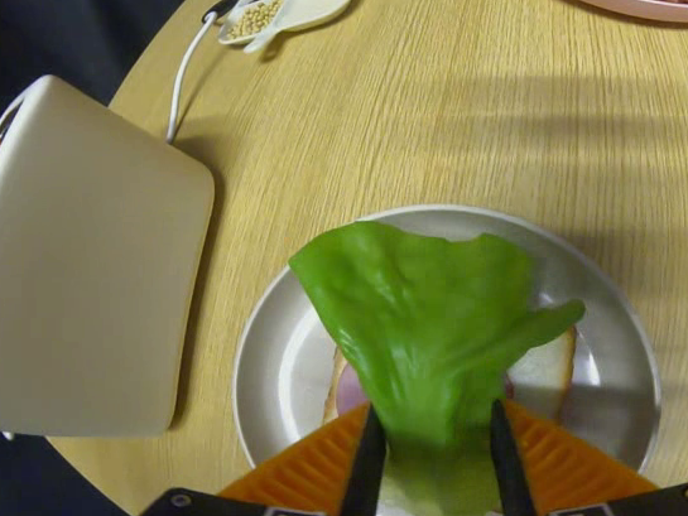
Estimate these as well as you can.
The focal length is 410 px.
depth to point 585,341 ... 15.8 cm.
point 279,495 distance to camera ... 9.0 cm.
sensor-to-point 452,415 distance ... 13.0 cm.
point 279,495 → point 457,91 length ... 25.8 cm.
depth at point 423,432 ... 13.1 cm.
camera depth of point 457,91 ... 23.8 cm.
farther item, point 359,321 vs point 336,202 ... Point 336,202.
